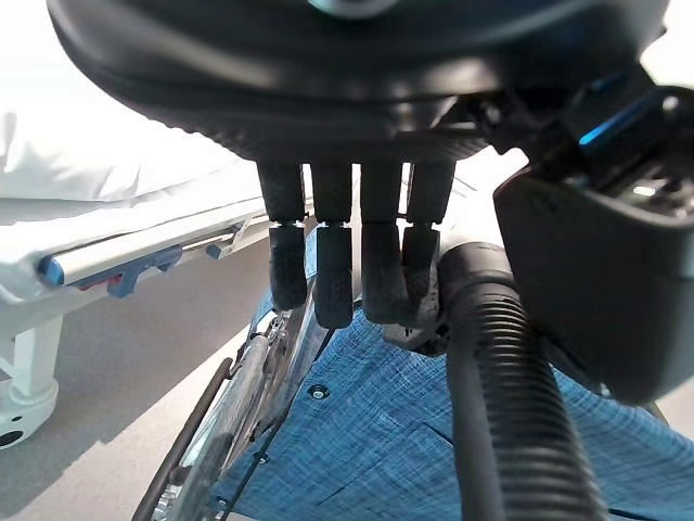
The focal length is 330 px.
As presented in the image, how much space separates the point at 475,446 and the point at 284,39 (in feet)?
0.228

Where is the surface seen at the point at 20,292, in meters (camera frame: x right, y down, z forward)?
(-0.230, 0.013, 0.218)

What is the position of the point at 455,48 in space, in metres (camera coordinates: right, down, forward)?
(0.012, -0.030, 0.044)

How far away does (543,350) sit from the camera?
68mm

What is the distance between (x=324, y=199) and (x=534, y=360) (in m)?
0.069

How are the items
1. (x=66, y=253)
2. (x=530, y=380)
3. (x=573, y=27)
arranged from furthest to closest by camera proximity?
(x=66, y=253), (x=530, y=380), (x=573, y=27)

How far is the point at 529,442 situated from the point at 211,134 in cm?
7.7

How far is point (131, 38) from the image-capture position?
0.045 meters

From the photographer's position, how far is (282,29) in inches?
1.69

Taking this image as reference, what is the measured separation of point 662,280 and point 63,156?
0.321 m

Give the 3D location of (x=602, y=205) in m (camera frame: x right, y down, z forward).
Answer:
(0.033, -0.009, 0.045)

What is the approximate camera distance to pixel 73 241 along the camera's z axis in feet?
0.753

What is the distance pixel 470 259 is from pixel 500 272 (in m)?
0.010

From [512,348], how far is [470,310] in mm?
14

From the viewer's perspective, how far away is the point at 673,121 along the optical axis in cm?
4.3

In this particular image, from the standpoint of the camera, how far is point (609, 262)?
0.049m

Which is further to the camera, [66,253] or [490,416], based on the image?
[66,253]

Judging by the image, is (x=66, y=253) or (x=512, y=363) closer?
(x=512, y=363)

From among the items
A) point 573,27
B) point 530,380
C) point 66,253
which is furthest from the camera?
point 66,253

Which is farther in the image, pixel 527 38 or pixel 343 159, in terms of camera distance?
pixel 343 159

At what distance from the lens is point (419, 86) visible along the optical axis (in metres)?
0.048

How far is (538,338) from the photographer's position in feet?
0.226

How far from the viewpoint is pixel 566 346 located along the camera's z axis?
6.4cm
